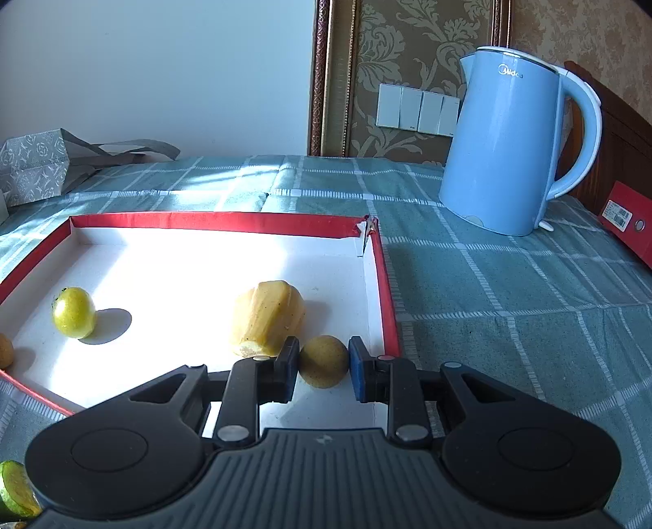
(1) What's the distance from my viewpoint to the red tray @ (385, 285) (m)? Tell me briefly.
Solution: That's 0.182 m.
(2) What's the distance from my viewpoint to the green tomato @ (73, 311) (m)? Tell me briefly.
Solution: That's 0.148 m.
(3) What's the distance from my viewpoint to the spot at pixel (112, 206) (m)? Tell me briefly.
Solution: That's 0.337 m.
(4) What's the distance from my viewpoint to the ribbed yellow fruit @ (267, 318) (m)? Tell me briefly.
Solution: That's 0.166 m.
